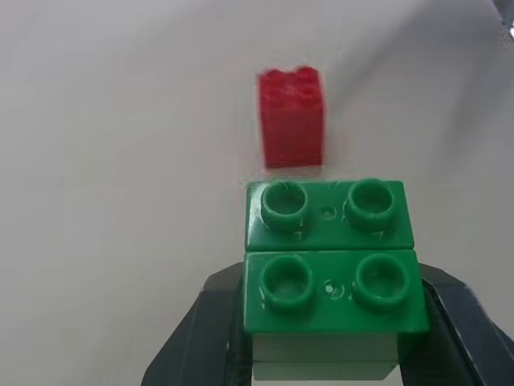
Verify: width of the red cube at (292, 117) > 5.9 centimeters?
no
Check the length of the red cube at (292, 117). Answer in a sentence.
It's about 4.9 centimeters long.
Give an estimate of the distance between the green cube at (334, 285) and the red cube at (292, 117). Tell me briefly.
roughly 14.8 centimeters
